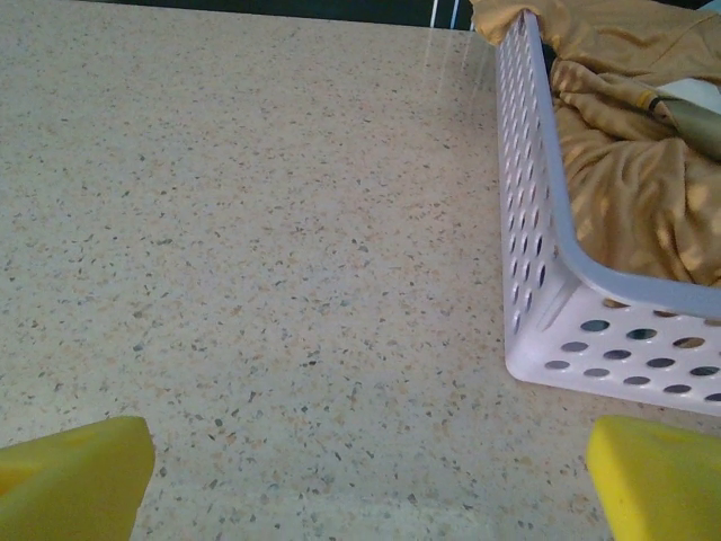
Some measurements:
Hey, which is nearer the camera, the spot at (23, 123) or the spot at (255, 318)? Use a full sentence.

In the comparison between the spot at (23, 123) and the spot at (255, 318), the closer to the camera is the spot at (255, 318).

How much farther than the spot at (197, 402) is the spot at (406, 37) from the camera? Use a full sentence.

The difference in camera distance, the spot at (406, 37) minus the spot at (197, 402), is 21.3 cm.

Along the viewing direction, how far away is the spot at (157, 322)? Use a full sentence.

The distance from the camera to the spot at (157, 322) comes out to 19.4 cm.

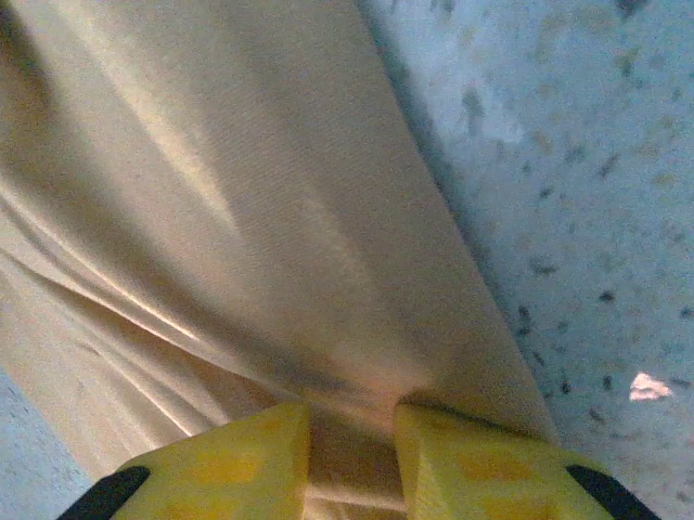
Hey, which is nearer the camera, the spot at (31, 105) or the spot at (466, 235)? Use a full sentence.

In the comparison between the spot at (31, 105) and the spot at (466, 235), the closer to the camera is the spot at (466, 235).

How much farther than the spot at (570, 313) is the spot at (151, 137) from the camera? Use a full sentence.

The difference in camera distance, the spot at (151, 137) minus the spot at (570, 313), is 2.0 cm.

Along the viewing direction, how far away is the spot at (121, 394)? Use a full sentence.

The distance from the camera to the spot at (121, 394) comes out to 14.6 cm.

